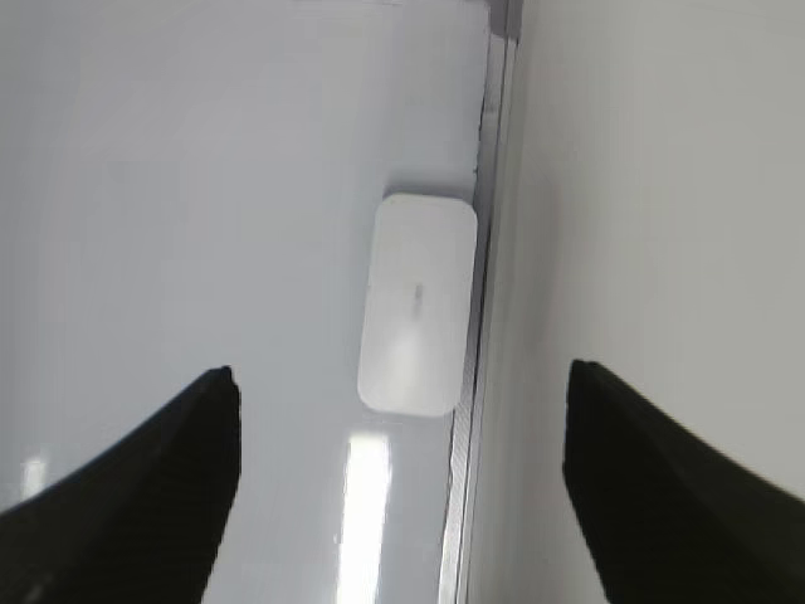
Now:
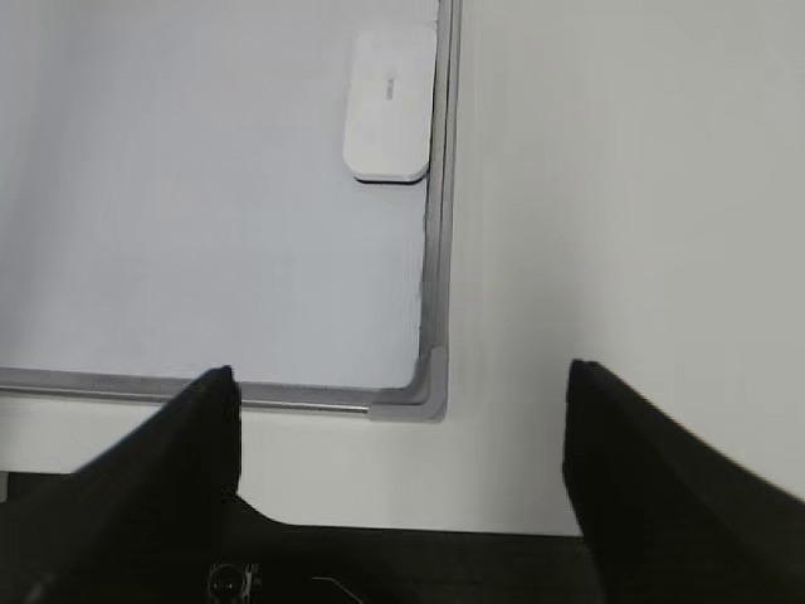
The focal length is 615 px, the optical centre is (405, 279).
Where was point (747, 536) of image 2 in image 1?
on the gripper
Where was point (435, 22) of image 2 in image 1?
[473, 186]
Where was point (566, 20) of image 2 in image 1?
[637, 192]
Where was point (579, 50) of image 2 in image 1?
[648, 239]
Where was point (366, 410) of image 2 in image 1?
out of view
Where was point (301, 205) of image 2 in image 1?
[307, 437]
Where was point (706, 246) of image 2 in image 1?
hidden
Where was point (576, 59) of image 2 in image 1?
[643, 252]
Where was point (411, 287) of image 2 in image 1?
[433, 551]
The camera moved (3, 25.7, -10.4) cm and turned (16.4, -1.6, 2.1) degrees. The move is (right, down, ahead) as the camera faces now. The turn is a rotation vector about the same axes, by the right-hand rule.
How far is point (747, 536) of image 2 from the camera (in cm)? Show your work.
Same point in image 1: it moves with the camera, so can't triangulate
Depth ≈ 6.7 cm
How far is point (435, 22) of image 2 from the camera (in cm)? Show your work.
Same point in image 1: (473, 186)
Lens distortion: small
Without the rotation = (473, 186) rotated by (-16.4, 1.6, -2.1) degrees = (490, 360)
Disparity in y = 360 - 22 = 338 px
Pixels from centre = 360 - 279 = 81 px
Depth = (focal length × move down - pixels from centre × move ahead) / disparity = (615 × 25.7 - 81 × (-10.4)) / 338 = (15805.5 - (-842.4)) / 338 = 16647.9 / 338 = 49.3 cm
